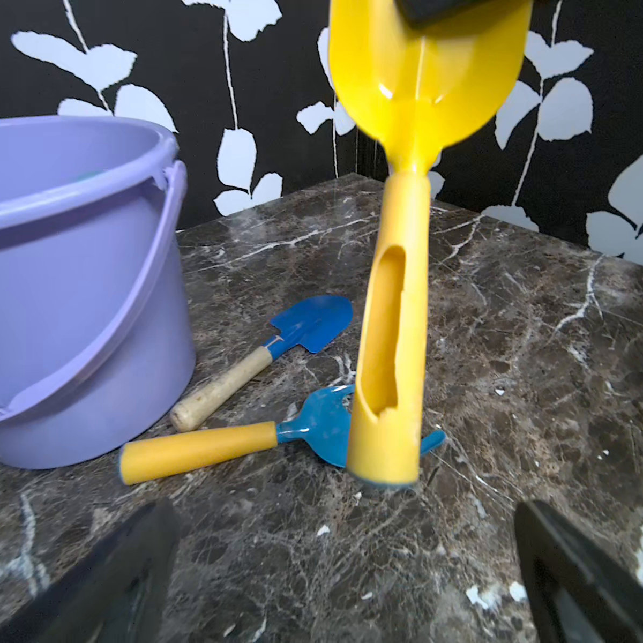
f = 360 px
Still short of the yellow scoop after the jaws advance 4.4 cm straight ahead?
yes

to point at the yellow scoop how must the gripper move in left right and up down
right 2.9 cm and up 9.8 cm

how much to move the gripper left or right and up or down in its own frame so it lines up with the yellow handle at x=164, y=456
left 11.7 cm and down 9.9 cm

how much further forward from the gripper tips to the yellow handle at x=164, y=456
10.9 cm

